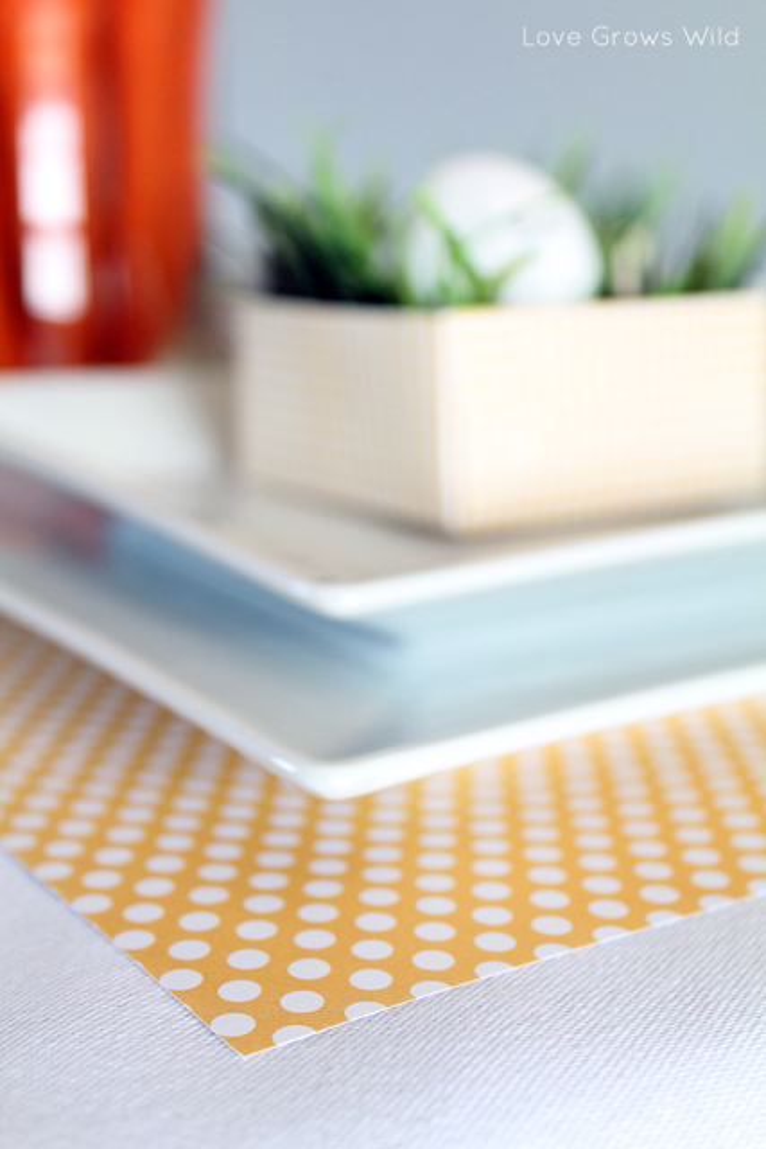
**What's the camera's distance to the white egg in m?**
0.506 metres

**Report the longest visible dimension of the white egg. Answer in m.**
0.052 metres

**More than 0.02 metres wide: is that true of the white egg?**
yes

